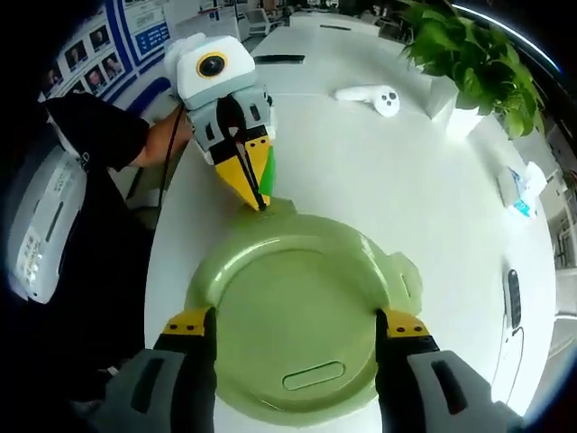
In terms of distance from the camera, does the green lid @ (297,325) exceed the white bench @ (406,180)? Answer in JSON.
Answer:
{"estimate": false}
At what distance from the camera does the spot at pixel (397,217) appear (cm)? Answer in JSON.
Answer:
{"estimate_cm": 22.5}
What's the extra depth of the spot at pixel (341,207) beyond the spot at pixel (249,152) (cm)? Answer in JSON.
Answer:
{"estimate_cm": 8.3}
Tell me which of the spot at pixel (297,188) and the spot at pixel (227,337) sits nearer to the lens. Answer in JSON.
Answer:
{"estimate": "spot at pixel (227,337)"}
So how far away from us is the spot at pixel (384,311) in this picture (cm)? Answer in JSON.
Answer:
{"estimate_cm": 9.8}
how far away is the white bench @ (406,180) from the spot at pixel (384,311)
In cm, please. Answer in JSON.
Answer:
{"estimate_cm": 21.9}
